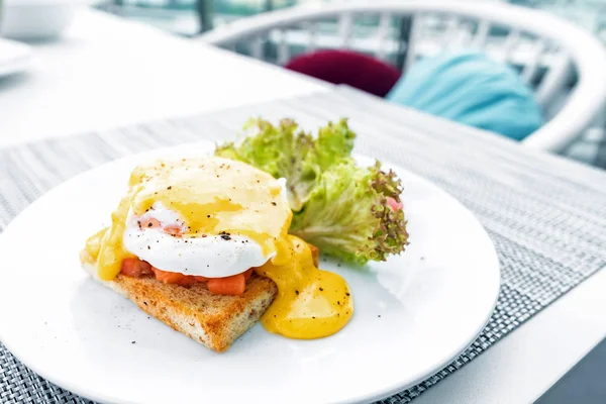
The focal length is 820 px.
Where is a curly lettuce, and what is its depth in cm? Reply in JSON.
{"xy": [328, 189], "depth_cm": 44.6}
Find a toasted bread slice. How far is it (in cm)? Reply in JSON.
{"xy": [196, 305], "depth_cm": 37.9}
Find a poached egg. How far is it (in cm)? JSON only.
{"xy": [223, 238], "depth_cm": 37.9}
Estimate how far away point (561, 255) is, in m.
0.453
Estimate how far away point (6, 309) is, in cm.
36.0
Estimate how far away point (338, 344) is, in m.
0.367
